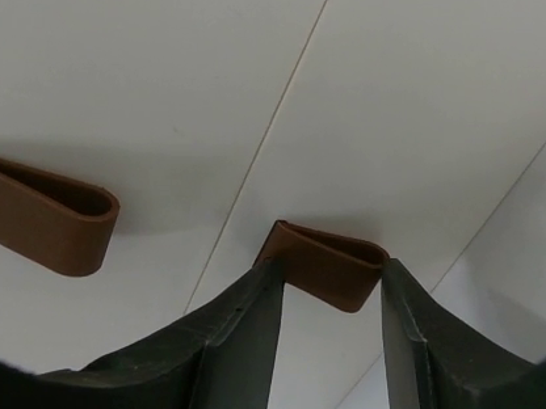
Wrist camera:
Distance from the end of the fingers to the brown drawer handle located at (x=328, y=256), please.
About 0.004 m.
